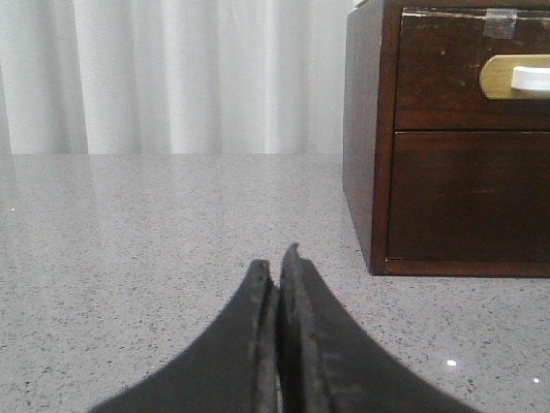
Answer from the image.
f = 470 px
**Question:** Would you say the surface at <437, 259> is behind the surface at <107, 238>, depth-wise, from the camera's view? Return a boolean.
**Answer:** False

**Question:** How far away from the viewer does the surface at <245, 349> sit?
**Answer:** 3.0 in

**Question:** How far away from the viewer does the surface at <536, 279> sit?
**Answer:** 14.4 in

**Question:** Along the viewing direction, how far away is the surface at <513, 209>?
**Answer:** 13.8 in

